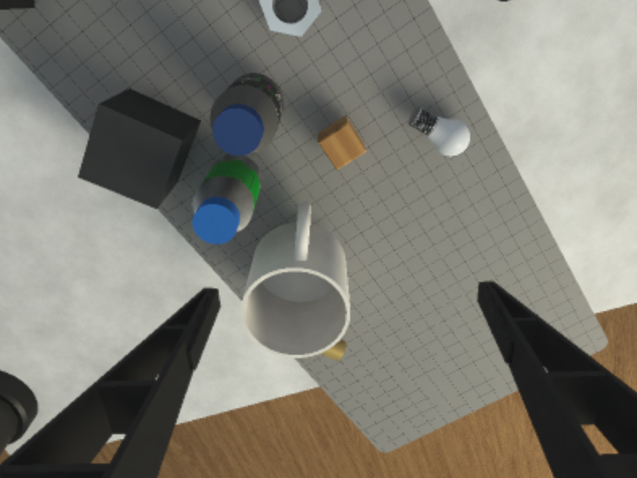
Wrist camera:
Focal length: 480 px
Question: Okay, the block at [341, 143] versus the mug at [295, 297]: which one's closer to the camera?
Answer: block

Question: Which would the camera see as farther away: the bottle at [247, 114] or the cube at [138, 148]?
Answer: cube

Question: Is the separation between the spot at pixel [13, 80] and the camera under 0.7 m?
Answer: yes

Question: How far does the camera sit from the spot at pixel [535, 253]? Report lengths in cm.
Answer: 44.1

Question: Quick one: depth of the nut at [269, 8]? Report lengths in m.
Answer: 0.330

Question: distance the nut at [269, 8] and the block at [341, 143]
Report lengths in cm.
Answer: 10.7

